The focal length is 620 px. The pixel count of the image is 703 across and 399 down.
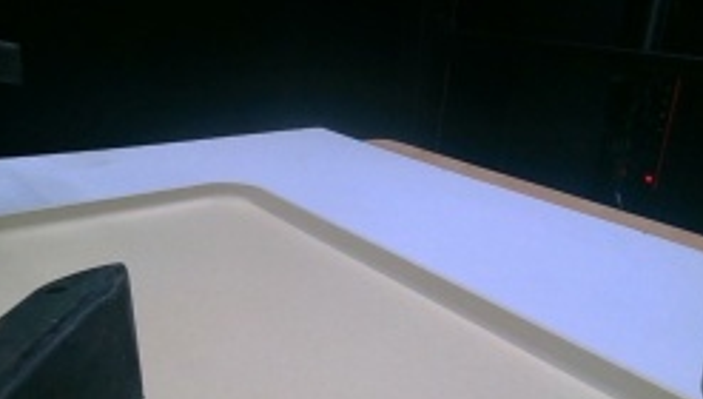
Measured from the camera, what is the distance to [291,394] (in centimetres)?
23.6

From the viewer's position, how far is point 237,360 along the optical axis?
258 millimetres

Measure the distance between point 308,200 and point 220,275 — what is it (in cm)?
15.2

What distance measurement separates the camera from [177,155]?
1.925 ft

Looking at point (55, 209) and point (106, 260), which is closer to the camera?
point (106, 260)

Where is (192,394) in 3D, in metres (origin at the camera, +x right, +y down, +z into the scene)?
(-0.061, 0.075, 0.233)

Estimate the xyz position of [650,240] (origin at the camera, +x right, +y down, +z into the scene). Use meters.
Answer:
(0.209, 0.029, 0.426)

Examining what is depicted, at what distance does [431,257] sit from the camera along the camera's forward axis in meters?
0.379

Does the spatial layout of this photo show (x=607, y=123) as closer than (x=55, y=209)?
No

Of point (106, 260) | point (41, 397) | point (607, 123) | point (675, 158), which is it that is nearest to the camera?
point (41, 397)

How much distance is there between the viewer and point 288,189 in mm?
500

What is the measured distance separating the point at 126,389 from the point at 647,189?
1.745 metres

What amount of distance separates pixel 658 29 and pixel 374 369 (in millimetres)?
1463

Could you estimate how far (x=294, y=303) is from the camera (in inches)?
12.10

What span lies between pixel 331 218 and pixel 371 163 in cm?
15.9

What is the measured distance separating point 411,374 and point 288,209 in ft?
0.633

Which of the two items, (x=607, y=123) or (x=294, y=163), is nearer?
(x=294, y=163)

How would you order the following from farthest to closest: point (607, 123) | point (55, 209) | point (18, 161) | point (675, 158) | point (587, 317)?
point (675, 158), point (607, 123), point (18, 161), point (55, 209), point (587, 317)

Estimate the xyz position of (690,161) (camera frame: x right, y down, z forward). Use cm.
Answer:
(84.8, -9.6, 153.7)

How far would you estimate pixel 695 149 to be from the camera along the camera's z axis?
152.2 centimetres

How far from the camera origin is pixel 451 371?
255mm

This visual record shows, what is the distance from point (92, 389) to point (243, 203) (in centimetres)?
37.5

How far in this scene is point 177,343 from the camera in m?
0.269
